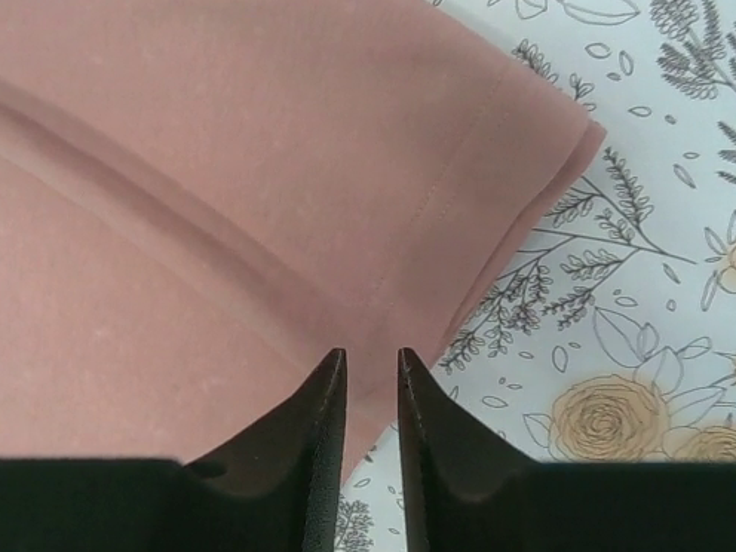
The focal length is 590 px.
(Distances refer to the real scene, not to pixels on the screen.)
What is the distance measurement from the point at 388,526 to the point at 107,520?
0.218m

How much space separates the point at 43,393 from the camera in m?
0.234

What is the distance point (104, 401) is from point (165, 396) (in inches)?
1.04

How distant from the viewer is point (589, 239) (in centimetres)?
18.3

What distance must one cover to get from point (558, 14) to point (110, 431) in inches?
8.70

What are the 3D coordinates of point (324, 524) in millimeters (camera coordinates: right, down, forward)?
(-6, 36, 83)

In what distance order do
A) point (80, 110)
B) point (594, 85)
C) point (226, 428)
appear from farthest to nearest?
point (226, 428), point (80, 110), point (594, 85)

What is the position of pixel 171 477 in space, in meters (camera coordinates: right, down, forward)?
(-0.012, 0.012, 0.034)

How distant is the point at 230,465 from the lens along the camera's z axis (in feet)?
0.251

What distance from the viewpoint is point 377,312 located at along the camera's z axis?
19.8cm

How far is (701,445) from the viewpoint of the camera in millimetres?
200

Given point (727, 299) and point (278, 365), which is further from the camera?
point (278, 365)

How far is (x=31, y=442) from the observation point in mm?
243

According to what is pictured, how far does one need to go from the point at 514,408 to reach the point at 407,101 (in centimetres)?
11.1

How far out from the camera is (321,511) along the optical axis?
0.264 ft

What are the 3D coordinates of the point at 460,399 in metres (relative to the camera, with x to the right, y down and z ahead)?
(0.033, 0.044, 0.207)

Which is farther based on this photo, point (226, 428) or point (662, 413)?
point (226, 428)

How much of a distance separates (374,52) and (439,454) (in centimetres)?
12.9

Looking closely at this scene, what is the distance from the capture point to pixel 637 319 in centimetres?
18.8

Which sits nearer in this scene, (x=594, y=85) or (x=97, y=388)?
(x=594, y=85)

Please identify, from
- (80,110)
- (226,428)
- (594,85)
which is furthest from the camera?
(226,428)

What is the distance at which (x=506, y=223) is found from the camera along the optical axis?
0.182 meters

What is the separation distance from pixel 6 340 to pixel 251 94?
0.461 ft
